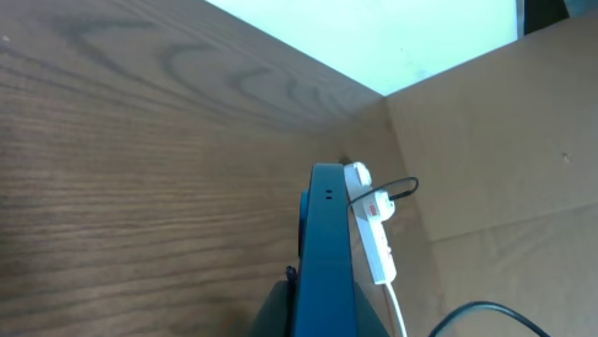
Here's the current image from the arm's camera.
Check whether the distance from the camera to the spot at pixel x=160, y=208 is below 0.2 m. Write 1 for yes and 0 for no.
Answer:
0
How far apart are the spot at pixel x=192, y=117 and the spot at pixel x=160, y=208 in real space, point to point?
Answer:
I'd say 109 mm.
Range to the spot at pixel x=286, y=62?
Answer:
It's about 636 mm away.
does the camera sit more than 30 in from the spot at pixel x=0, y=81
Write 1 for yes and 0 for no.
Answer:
0
